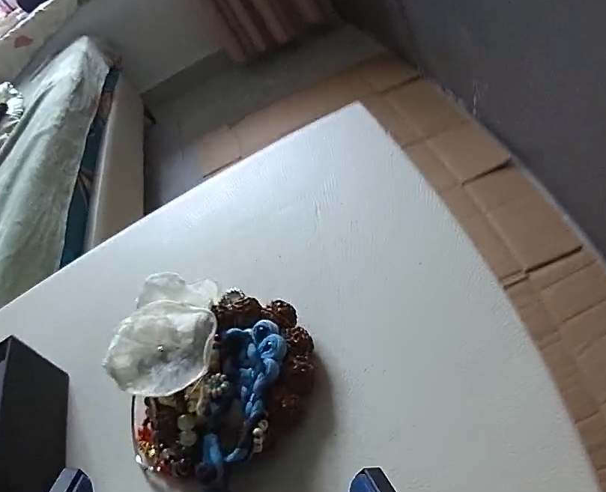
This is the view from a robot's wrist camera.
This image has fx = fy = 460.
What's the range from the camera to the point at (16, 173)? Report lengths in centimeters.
Around 70.1 cm.
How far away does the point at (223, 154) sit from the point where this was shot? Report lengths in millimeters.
Around 1314 mm.
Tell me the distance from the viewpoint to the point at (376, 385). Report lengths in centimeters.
Roughly 20.5 cm from the viewpoint.
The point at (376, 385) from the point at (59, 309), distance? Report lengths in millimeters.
Around 284 mm.
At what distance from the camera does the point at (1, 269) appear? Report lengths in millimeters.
It's about 499 mm away.
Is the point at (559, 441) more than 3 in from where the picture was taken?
yes
